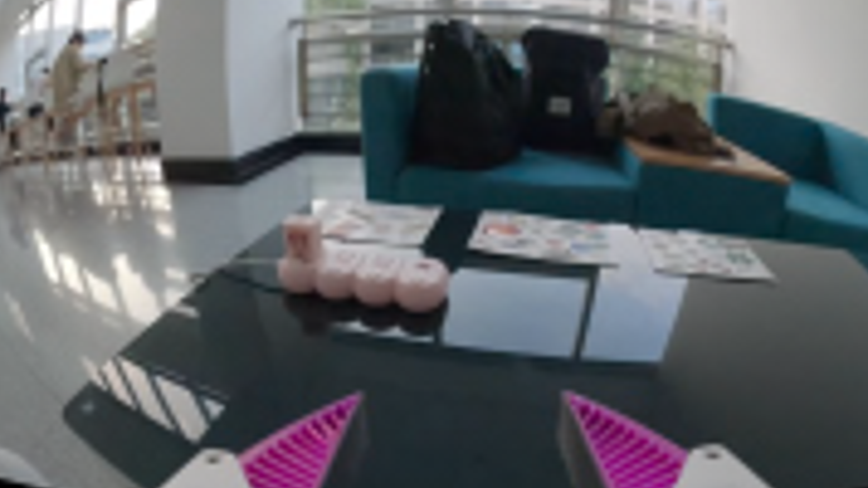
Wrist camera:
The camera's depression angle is 24°.
